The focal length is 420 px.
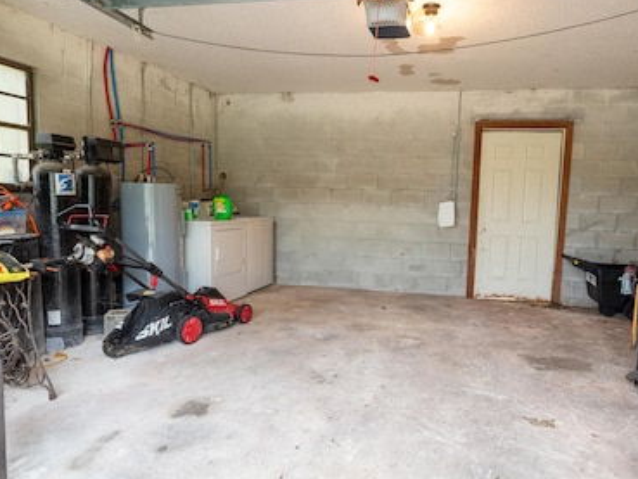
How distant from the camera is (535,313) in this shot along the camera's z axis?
4.10 metres

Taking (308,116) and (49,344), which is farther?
(308,116)

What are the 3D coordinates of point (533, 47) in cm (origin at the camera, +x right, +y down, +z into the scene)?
(174, -154, 318)

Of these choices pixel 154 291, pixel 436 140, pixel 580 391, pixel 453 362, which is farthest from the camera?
pixel 436 140

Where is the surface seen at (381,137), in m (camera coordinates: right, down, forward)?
(0.79, -1.22, 5.01)

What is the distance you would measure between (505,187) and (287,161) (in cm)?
267

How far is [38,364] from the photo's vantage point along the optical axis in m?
2.63

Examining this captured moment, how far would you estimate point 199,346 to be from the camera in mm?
3324

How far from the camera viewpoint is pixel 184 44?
3.74 meters

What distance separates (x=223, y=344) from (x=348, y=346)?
94 cm

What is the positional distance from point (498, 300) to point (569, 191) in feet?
4.76

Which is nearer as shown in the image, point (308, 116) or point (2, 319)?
point (2, 319)

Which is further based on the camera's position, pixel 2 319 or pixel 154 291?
pixel 154 291

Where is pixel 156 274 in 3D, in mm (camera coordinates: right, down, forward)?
(-1195, 264, 3447)

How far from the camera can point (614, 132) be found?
4125mm

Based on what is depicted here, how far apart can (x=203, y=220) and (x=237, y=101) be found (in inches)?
74.2

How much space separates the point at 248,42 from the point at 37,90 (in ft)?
5.26

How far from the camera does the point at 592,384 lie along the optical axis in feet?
8.14

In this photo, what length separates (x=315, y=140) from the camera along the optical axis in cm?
528

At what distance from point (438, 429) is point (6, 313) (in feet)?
8.49

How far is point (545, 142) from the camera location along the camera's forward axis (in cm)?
440

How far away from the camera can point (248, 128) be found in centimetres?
553

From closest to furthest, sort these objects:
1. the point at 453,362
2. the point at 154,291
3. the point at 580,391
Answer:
1. the point at 580,391
2. the point at 453,362
3. the point at 154,291
